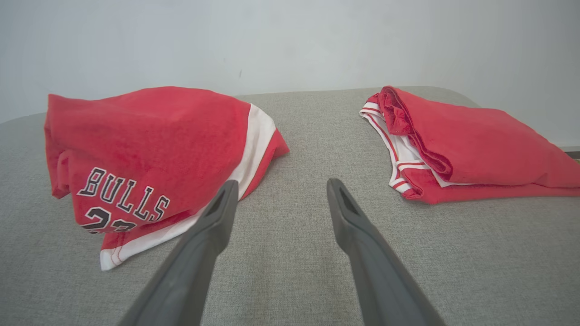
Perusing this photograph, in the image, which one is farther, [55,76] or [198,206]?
[55,76]

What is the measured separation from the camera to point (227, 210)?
0.300ft

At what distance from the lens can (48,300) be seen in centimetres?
16.8

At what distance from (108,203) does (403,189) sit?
9.77 inches

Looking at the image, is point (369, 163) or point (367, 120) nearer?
point (369, 163)

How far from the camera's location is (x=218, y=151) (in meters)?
0.199

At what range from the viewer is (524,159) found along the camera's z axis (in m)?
0.210

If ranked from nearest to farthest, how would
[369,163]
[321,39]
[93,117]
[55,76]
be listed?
[93,117] < [369,163] < [321,39] < [55,76]

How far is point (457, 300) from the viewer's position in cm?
15.4

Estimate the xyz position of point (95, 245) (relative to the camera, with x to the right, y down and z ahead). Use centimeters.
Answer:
(-17.9, 6.0, 19.7)

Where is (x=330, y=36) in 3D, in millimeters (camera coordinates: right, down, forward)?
(91, -335, 515)

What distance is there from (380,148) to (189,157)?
8.39 inches

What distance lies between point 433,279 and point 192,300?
6.84 inches

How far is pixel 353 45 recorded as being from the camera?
525 millimetres

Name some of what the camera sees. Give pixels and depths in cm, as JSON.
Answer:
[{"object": "folded garment", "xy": [461, 145], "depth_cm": 21.8}]

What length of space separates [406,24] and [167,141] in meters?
0.581

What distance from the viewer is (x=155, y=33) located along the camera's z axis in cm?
51.0

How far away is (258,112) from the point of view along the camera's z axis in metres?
0.250
